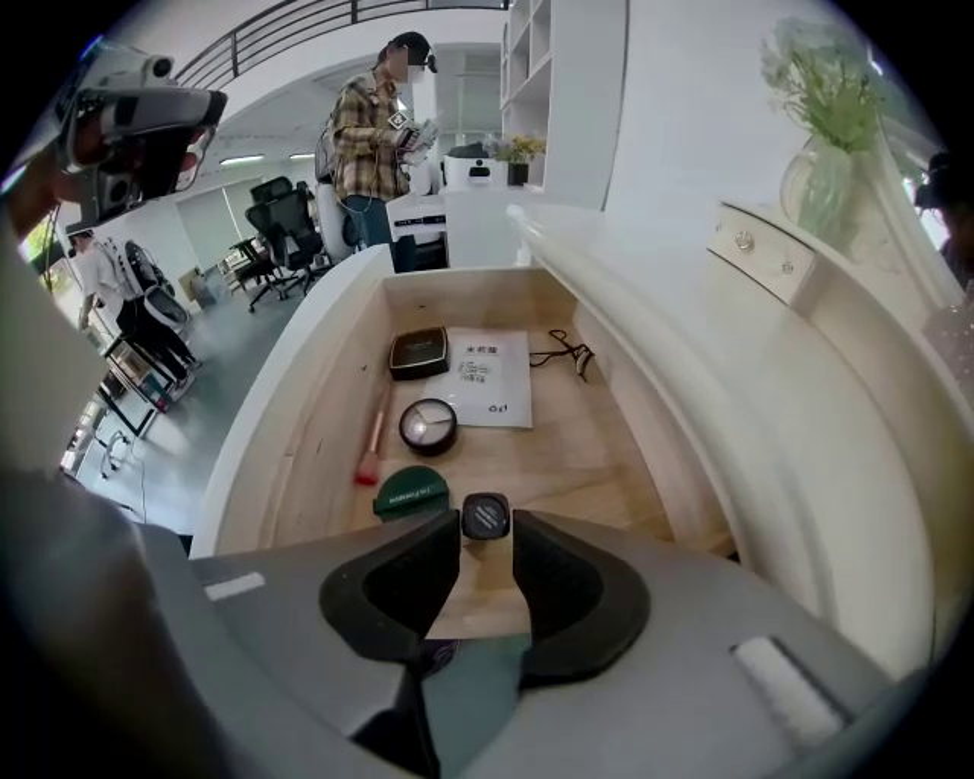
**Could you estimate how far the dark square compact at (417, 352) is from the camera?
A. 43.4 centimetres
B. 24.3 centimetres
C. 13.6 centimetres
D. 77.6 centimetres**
B

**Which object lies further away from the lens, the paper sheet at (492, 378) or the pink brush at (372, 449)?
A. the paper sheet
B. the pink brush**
A

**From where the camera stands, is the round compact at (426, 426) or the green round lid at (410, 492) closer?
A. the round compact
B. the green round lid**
B

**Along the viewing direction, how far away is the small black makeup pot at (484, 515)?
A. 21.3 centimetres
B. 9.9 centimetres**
B

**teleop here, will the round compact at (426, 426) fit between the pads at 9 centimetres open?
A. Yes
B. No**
A

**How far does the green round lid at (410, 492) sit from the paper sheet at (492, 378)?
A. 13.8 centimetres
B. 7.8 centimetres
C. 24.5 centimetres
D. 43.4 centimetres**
A

